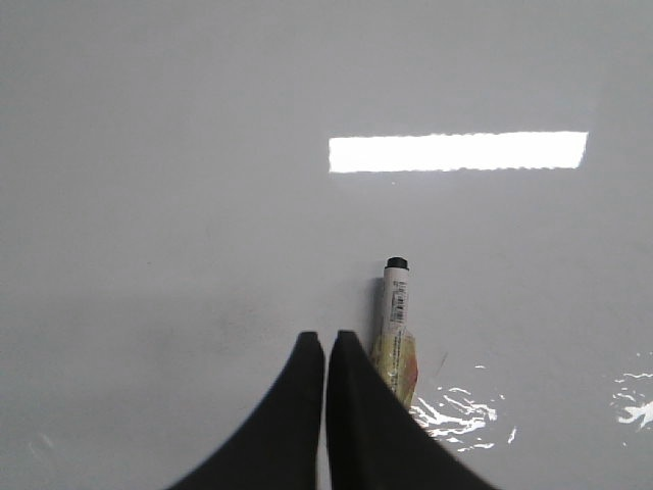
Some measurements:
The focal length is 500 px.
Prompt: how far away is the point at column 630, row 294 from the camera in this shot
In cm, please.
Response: roughly 35.1 cm

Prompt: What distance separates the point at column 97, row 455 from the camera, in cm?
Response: roughly 29.8 cm

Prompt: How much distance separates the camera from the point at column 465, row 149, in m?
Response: roughly 0.364 m

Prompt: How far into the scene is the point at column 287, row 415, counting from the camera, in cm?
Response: roughly 7.8 cm

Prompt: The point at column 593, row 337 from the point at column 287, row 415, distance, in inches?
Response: roughly 12.8 in

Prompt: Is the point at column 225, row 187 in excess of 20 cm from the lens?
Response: yes

